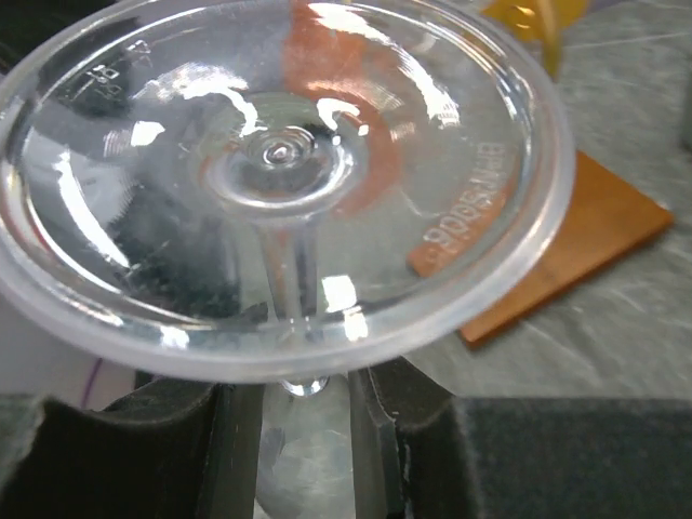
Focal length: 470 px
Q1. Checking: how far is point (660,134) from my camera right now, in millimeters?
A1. 493 mm.

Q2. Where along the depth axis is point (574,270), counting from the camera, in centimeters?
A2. 41.7 cm.

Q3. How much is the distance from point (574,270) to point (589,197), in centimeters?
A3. 8.3 cm.

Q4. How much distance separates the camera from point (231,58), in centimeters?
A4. 14.4 cm.

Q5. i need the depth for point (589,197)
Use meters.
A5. 0.452 m.

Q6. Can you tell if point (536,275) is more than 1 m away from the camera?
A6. No.

